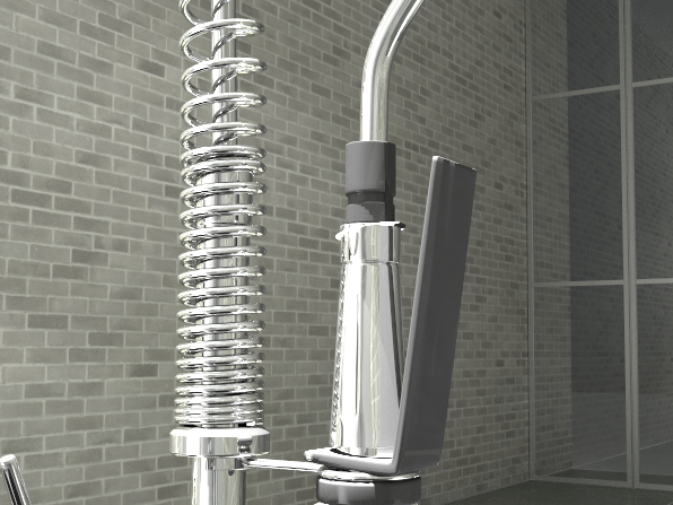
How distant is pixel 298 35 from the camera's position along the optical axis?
7.13 meters

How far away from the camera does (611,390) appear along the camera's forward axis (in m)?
9.82

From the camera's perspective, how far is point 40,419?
5.08 metres

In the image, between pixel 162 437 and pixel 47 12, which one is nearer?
pixel 47 12

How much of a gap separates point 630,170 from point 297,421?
15.8 ft

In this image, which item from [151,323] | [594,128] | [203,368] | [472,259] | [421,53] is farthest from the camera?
[594,128]

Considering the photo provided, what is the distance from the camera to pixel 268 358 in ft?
21.8

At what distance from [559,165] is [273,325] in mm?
4726

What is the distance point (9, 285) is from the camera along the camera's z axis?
4.96 metres

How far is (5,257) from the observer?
16.2 ft

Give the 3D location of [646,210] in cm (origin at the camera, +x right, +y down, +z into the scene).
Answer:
(305, -41, 978)

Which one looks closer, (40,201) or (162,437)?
(40,201)

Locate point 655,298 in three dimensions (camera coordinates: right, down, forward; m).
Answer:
(3.11, 0.45, 9.66)

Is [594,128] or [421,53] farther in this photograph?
[594,128]

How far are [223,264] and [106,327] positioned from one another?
5.26m

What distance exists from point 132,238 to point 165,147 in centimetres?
62

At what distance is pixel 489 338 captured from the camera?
377 inches

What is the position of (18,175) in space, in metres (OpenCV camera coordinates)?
(-1.58, -0.38, 5.04)

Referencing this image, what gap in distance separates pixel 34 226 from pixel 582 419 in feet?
21.4

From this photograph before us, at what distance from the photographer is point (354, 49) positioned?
7743mm

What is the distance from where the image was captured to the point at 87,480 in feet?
17.4

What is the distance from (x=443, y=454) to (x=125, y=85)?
454cm

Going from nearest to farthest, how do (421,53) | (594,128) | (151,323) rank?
(151,323), (421,53), (594,128)
